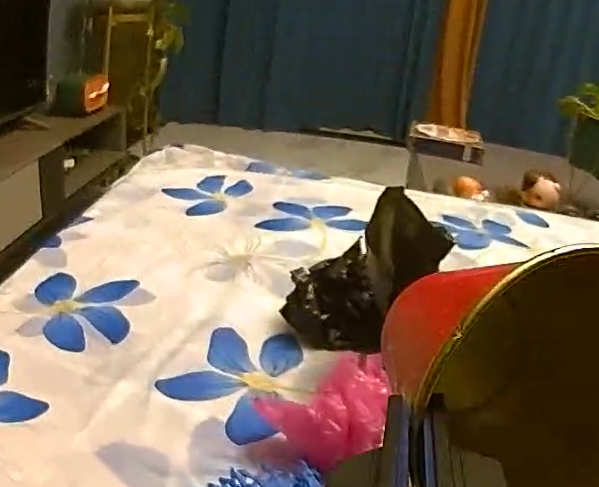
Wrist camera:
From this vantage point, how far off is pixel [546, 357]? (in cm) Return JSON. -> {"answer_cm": 15.0}
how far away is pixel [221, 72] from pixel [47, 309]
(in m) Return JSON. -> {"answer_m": 3.186}
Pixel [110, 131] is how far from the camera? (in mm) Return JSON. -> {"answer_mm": 2049}
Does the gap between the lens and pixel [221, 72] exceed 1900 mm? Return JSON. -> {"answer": true}
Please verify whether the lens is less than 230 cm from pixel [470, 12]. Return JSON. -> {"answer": false}
